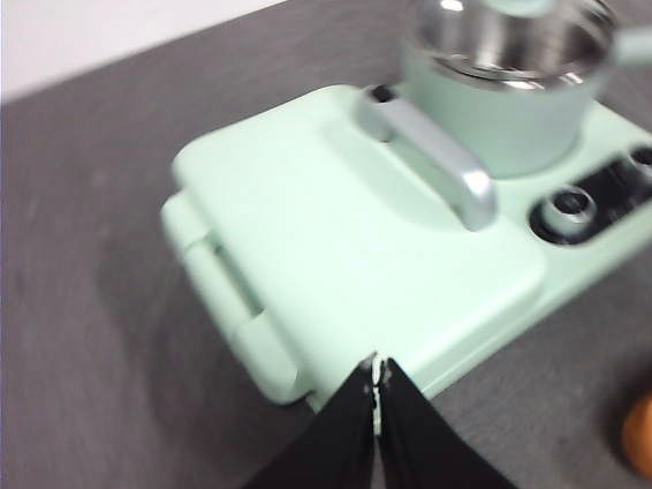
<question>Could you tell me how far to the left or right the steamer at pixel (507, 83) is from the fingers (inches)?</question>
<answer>3.4 inches right</answer>
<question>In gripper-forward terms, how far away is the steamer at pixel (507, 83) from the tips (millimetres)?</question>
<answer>approximately 254 millimetres</answer>
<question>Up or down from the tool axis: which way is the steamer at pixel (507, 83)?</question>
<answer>up</answer>
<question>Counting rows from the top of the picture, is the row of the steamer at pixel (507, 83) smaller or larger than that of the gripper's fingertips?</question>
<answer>smaller</answer>
